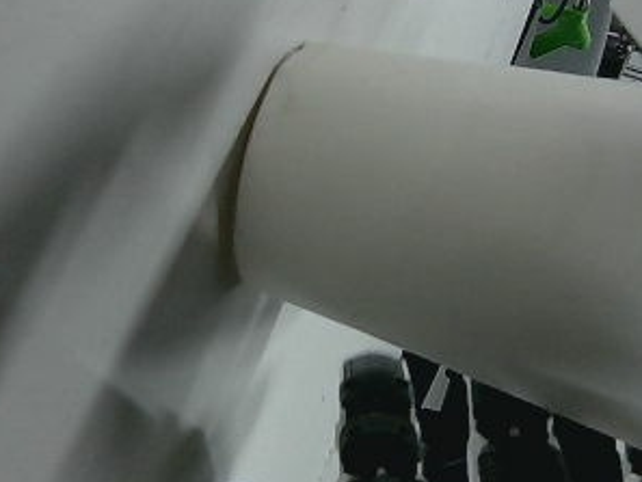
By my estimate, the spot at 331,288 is 7.6 inches from the camera.
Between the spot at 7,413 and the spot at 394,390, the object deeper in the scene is the spot at 394,390.
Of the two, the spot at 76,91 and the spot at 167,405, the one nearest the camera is the spot at 76,91.
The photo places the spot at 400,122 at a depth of 7.2 inches.
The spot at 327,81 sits 7.6 inches from the camera.
